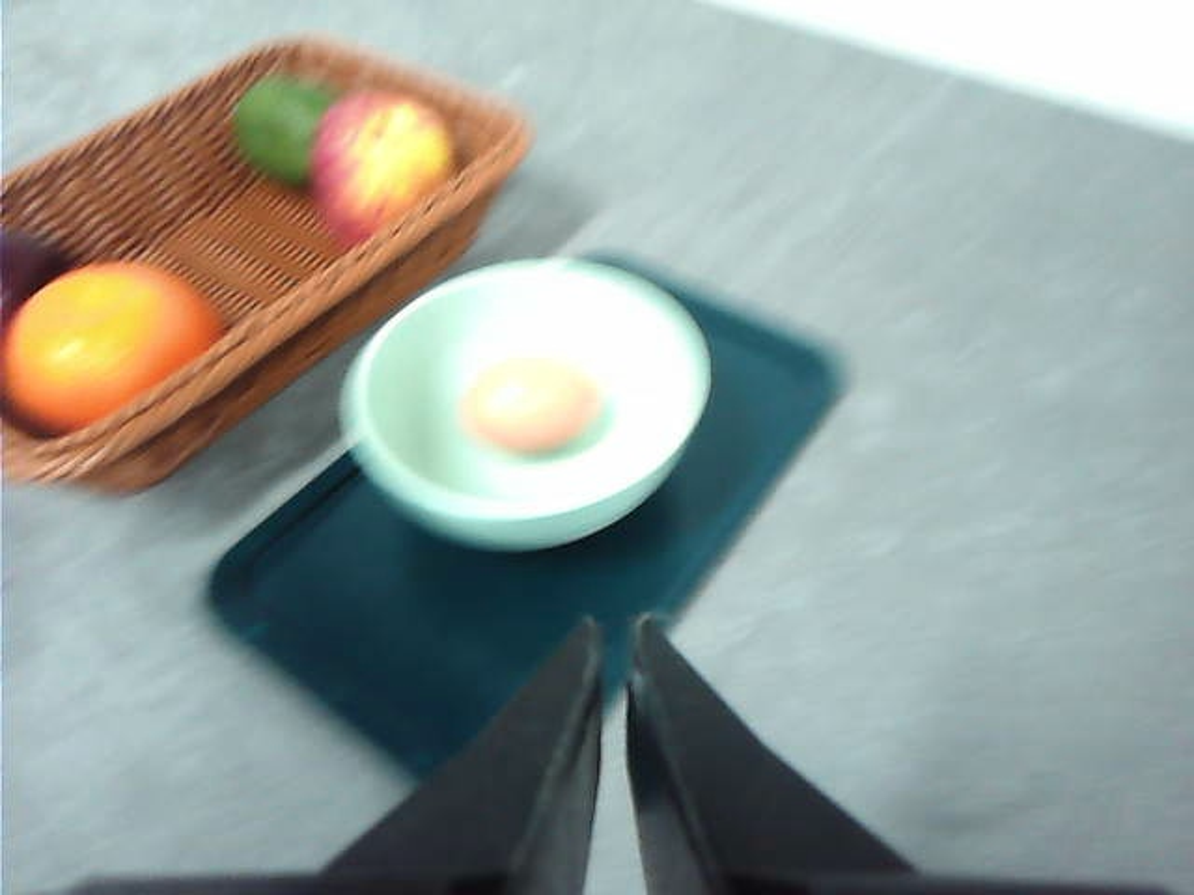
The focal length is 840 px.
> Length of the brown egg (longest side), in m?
0.059 m
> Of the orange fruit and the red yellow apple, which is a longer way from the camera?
the red yellow apple
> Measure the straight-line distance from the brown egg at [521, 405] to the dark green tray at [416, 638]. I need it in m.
0.101 m
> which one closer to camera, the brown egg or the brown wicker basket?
the brown egg
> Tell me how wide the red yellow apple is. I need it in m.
0.074 m
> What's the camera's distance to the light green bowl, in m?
0.352 m
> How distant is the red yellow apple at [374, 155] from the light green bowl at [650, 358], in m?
0.171 m
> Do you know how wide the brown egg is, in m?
0.041 m
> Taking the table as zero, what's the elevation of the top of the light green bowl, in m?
0.066 m
